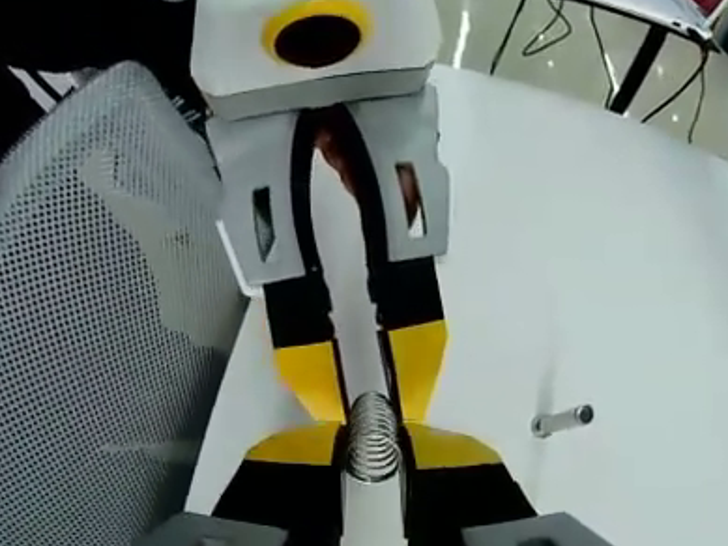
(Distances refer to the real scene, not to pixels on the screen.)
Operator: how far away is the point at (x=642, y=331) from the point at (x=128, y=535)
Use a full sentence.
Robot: The Euclidean distance from the point at (x=128, y=535) to the point at (x=642, y=331) measures 16.9 inches.
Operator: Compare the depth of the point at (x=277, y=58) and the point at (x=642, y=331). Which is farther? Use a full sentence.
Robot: For the point at (x=277, y=58) versus the point at (x=642, y=331), the deeper object is the point at (x=642, y=331).
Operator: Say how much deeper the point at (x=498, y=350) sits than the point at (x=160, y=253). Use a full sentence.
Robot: Taking the point at (x=160, y=253) as the reference, the point at (x=498, y=350) is farther away by 1.8 inches.
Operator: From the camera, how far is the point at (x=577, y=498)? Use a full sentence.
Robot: From the lens, the point at (x=577, y=498) is about 8.4 inches away.
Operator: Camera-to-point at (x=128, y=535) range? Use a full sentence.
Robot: Measured from the camera, the point at (x=128, y=535) is 7.3 inches away.
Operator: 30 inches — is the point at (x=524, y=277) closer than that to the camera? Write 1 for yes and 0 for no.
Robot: 1
